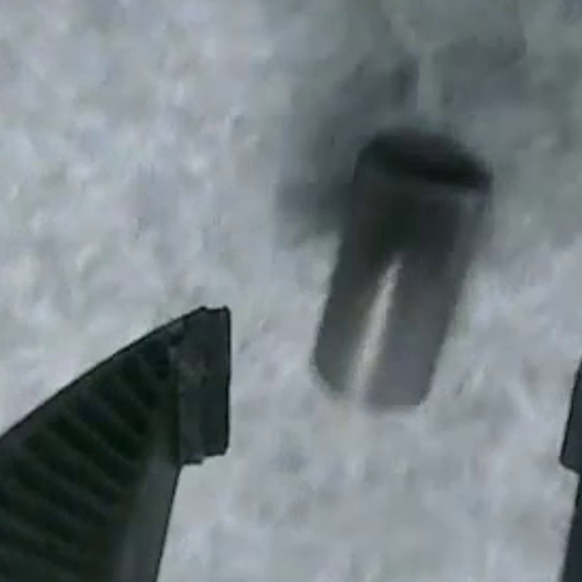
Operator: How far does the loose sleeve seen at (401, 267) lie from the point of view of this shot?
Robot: around 12.7 cm
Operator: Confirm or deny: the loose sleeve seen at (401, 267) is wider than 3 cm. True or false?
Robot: false
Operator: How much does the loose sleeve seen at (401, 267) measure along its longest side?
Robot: around 3.9 cm
